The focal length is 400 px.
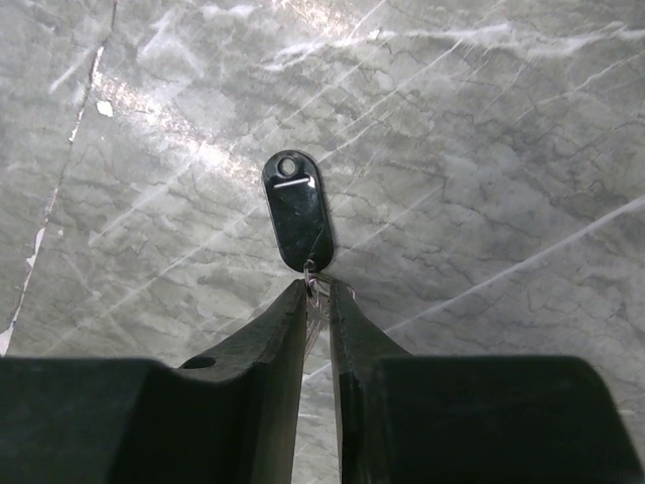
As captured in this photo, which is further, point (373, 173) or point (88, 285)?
point (88, 285)

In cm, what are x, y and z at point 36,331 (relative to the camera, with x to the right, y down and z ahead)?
(-14.7, 4.6, 19.6)

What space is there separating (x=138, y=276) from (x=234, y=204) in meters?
0.06

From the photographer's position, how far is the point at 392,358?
0.04 meters

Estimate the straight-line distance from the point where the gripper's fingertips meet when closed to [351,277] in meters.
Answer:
0.02

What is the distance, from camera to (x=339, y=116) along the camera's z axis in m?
0.14

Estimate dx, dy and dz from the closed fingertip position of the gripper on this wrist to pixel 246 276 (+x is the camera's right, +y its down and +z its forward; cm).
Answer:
(-3.0, -0.3, 1.9)

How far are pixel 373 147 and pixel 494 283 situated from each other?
71 millimetres

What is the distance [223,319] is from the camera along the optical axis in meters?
0.18

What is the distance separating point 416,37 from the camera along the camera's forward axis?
0.422 feet

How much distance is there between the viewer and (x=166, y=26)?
13.8 cm

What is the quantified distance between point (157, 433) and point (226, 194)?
0.421 ft

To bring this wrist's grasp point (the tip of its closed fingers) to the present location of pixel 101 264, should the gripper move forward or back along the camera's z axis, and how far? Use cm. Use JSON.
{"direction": "forward", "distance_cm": 2.7}

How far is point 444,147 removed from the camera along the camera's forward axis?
5.48 inches

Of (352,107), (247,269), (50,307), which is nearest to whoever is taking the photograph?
(352,107)

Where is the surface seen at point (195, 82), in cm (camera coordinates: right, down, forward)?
(-4.9, -5.8, 14.4)

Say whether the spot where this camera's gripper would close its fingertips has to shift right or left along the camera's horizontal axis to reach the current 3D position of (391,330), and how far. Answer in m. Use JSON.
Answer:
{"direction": "right", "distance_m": 0.031}

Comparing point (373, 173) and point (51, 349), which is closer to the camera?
point (373, 173)

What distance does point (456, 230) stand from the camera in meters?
0.15

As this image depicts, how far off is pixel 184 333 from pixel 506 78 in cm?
16.7

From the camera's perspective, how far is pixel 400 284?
0.523 ft

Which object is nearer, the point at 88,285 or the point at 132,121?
the point at 132,121

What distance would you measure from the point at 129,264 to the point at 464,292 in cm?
14.3

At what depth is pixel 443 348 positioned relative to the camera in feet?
0.55

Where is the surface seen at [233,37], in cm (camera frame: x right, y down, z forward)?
(-3.4, -7.0, 13.7)

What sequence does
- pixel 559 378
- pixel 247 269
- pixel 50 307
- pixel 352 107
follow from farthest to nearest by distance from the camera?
pixel 50 307, pixel 247 269, pixel 352 107, pixel 559 378

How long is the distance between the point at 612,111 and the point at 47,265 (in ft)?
0.77
